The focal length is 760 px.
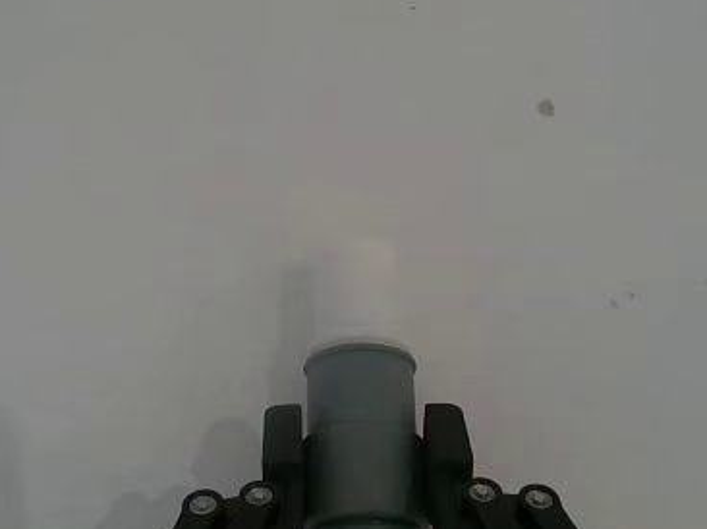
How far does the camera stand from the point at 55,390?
7.88 inches

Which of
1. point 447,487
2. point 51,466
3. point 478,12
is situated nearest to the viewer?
point 447,487

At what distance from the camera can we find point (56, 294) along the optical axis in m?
0.22

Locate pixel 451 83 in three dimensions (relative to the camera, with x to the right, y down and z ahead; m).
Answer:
(0.032, -0.058, 0.255)

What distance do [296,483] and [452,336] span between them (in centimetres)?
7.3

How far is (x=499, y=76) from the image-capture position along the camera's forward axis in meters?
0.25

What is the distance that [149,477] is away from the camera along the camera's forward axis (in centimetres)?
18.6

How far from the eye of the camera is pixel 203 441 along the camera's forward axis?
0.19 meters

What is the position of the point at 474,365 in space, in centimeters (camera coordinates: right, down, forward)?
(3.2, 2.7, 20.0)

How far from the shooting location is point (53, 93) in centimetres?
26.3

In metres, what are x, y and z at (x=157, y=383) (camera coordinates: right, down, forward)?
(-0.053, 0.032, 0.200)

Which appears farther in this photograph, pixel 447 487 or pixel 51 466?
pixel 51 466

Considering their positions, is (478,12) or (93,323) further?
(478,12)

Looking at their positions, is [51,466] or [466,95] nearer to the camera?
[51,466]

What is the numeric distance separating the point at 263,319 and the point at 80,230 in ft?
0.22

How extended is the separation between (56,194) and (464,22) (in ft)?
0.48

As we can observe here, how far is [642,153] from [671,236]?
1.17 inches

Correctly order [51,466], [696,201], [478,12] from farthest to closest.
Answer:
[478,12] → [696,201] → [51,466]

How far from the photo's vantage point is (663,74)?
0.814 ft

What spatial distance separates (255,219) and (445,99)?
7.4 centimetres

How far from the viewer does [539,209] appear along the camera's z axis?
226 millimetres

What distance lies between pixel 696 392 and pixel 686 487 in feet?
0.09

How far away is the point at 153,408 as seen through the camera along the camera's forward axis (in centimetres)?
19.6
